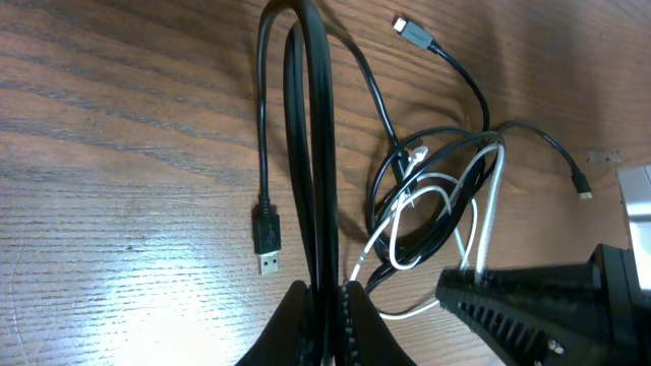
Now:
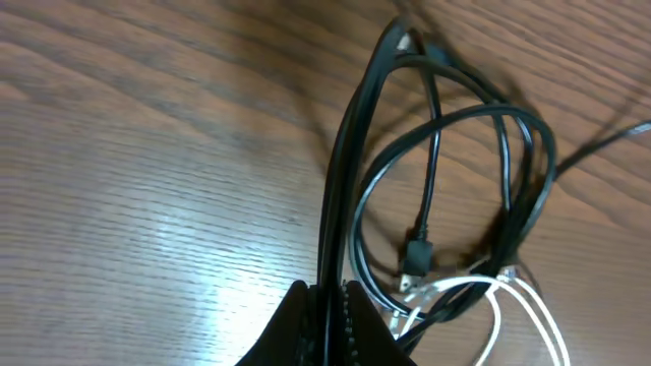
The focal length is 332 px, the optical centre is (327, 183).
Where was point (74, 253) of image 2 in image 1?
out of view
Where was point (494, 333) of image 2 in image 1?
hidden
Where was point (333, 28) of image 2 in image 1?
[130, 40]
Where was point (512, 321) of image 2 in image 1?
[382, 293]
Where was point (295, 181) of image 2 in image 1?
[123, 206]
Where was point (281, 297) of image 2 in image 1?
[137, 330]
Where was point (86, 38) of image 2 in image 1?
out of view
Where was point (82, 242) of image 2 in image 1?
out of view
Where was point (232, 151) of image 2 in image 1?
[33, 188]
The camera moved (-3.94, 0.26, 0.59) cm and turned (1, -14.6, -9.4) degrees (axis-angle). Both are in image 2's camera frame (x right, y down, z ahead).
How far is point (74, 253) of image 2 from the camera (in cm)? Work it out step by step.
Same point in image 1: out of view, so can't triangulate
Depth ~ 15.9 cm
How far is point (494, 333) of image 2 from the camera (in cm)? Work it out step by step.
Same point in image 1: hidden, so can't triangulate
Depth ~ 22.7 cm
